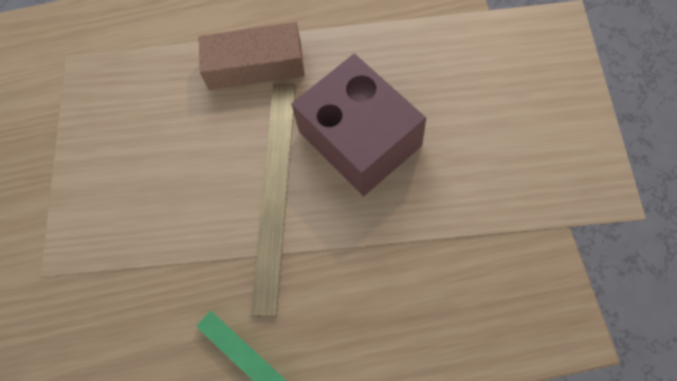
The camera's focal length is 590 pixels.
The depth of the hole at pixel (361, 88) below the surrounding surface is 0.6in.
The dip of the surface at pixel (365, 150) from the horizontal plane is 0 degrees.
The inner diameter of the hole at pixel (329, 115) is 1.1in.
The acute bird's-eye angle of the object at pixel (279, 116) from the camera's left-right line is 88 degrees.
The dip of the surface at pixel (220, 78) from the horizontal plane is 90 degrees.
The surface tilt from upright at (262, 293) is 90 degrees.
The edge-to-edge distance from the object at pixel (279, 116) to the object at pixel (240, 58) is 0.2in.
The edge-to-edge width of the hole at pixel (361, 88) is 1.3in.
